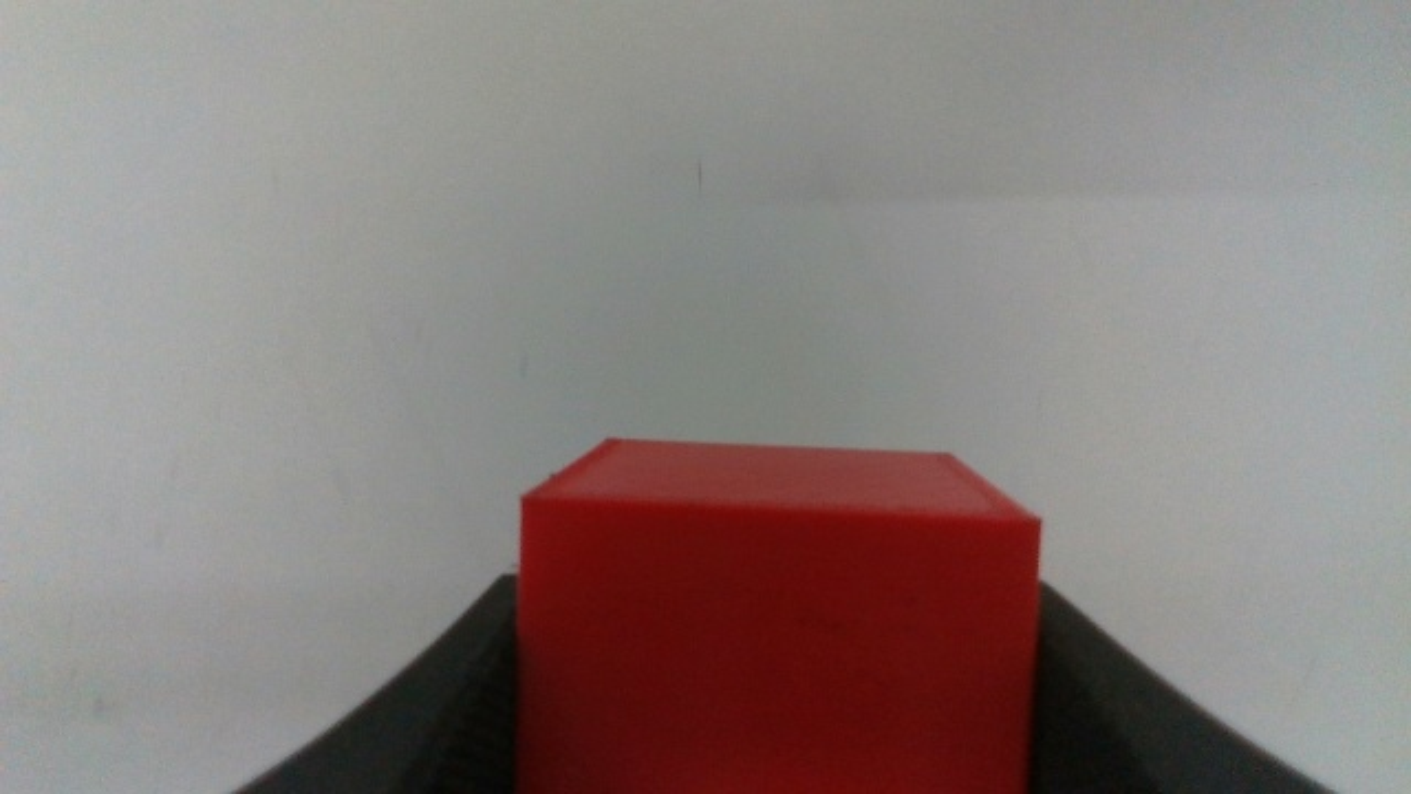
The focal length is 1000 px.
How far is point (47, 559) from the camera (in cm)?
26.4
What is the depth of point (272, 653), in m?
0.263
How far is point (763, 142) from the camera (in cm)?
26.2
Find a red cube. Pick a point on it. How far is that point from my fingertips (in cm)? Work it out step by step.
Where the fingertips would meet: pixel (761, 660), depth ~ 11.9 cm
Red cube: pixel (781, 592), depth ~ 10.1 cm
Forward = object depth - fingertip depth = 10.1 - 11.9 = -1.8 cm
Right of the fingertips ~ 0.1 cm
Down from the fingertips ~ -1.2 cm
Total distance = sqrt(forward**2 + right**2 + down**2) = sqrt((-1.8)**2 + 0.1**2 + (-1.2)**2) = 2.2 cm
